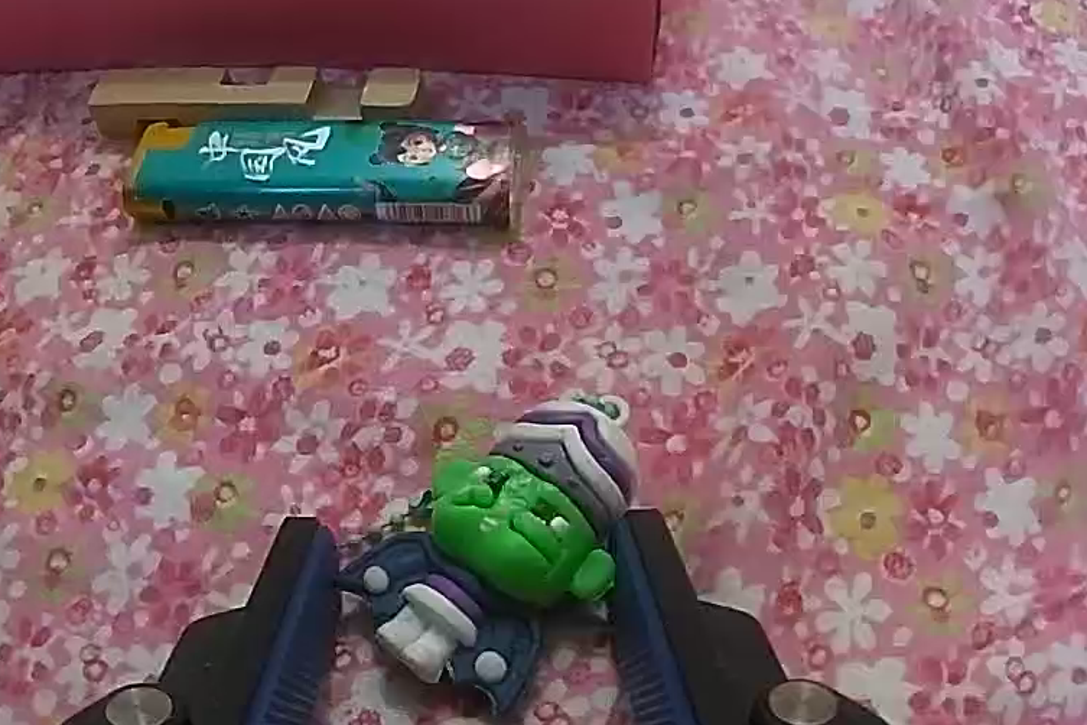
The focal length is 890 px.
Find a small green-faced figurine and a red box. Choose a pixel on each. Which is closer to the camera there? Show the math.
Small green-faced figurine: pixel (514, 530), depth: about 11.0 cm
Red box: pixel (313, 9), depth: about 18.0 cm
Compare the depths: 11.0 < 18.0
Answer: small green-faced figurine
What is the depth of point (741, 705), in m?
0.075
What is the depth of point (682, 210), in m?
0.163
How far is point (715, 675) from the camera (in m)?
0.080
